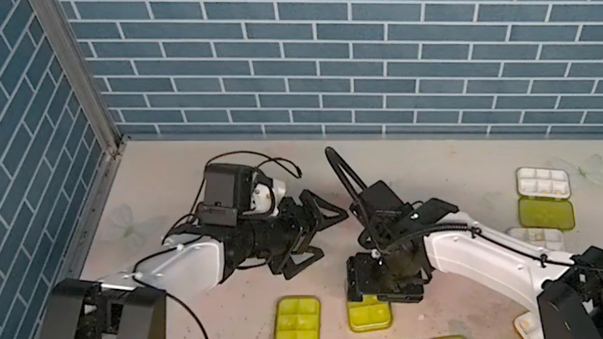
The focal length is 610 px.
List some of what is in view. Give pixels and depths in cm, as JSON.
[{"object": "green pillbox sideways", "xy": [296, 319], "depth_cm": 96.8}]
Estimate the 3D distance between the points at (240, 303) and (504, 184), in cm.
52.7
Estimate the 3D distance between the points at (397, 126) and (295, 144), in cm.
21.3
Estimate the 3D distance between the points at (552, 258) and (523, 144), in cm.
64.4
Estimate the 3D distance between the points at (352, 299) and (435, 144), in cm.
44.9
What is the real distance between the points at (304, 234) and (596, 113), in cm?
70.2
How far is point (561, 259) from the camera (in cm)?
62.4
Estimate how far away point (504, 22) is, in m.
1.060
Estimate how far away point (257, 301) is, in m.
0.997
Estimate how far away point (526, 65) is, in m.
1.134
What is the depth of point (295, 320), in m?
0.966
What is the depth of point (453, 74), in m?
1.155
